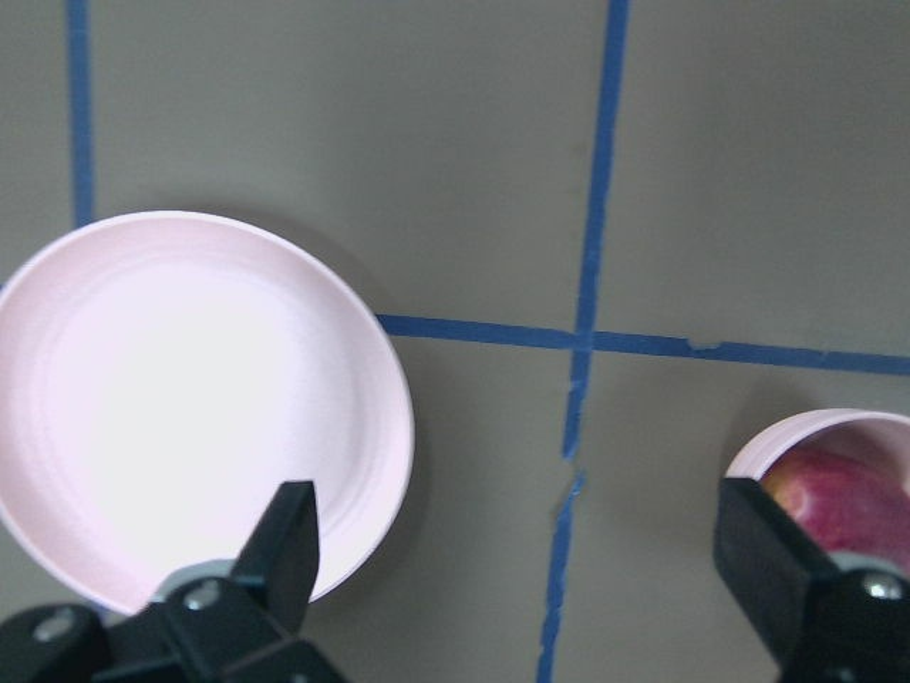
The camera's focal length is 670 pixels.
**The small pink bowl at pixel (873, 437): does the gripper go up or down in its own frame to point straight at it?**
down

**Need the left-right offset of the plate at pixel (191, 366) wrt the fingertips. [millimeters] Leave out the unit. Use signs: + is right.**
-147

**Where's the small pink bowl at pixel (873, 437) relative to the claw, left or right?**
right

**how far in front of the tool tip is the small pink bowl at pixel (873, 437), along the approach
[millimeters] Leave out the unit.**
166

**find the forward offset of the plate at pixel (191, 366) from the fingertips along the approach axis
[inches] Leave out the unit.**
6.2

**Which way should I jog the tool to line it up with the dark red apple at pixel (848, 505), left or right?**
right

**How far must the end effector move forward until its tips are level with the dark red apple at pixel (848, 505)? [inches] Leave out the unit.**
4.9

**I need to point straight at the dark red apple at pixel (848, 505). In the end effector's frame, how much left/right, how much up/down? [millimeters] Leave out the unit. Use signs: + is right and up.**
(153, -61)

